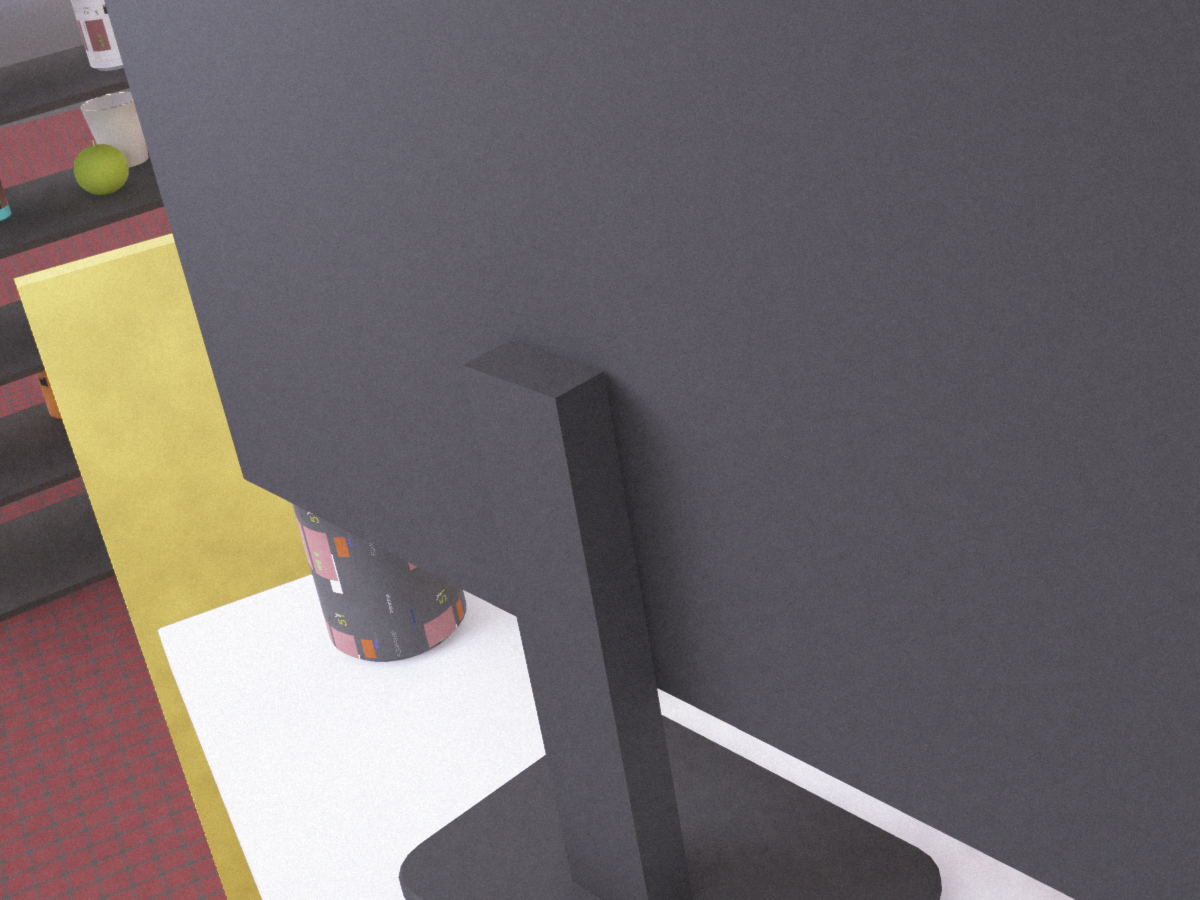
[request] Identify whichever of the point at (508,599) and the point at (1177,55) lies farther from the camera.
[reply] The point at (508,599).
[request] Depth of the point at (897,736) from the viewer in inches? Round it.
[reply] Roughly 24 in.
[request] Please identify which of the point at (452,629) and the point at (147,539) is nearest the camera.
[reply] The point at (452,629).
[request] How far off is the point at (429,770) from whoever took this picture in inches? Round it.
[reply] Roughly 35 in.
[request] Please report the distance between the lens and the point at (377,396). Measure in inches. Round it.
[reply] Roughly 31 in.
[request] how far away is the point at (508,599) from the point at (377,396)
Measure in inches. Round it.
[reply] Roughly 4 in.
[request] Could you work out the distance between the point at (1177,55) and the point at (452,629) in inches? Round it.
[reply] Roughly 26 in.
